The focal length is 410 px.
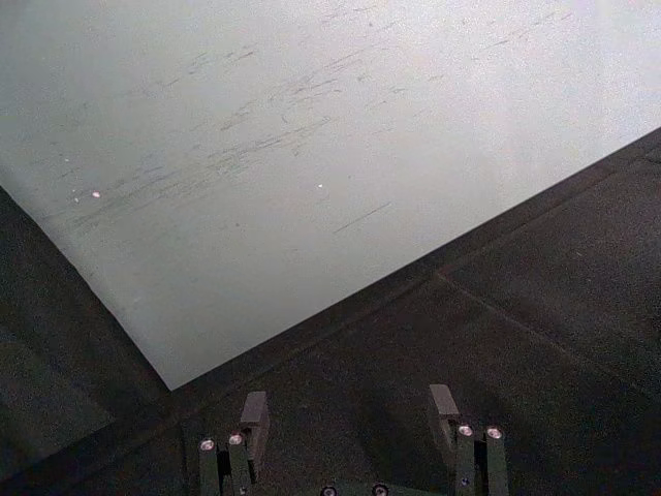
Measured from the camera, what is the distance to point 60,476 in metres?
0.374

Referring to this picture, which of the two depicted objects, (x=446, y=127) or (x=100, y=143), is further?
(x=446, y=127)

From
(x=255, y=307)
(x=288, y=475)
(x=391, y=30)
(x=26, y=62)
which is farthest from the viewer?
(x=255, y=307)

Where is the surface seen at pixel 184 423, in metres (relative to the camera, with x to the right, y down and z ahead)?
(-0.136, 0.167, 0.372)

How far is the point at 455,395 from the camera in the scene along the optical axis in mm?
299

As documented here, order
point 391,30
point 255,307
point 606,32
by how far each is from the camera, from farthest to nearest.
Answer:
point 606,32 > point 255,307 > point 391,30

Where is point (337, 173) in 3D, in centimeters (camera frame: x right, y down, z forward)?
(0.9, -12.2, 72.4)

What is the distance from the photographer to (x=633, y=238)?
379 mm

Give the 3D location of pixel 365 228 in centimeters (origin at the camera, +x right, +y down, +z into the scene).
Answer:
(6.3, -2.5, 77.7)

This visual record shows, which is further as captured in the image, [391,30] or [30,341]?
[391,30]

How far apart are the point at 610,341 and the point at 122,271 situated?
65.4 centimetres

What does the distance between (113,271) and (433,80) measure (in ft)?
2.095

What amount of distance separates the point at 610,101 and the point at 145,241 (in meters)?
0.994

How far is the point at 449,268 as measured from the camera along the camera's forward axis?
1.396 feet

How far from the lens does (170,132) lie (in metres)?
0.616

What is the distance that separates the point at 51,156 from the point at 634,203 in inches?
29.03

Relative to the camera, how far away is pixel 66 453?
401mm

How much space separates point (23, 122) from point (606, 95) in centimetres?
108.4

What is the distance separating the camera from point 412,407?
11.81 inches

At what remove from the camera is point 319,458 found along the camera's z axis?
0.289 m

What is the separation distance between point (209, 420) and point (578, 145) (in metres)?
0.927

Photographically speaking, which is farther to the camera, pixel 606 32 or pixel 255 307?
pixel 606 32

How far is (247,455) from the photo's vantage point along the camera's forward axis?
0.472ft
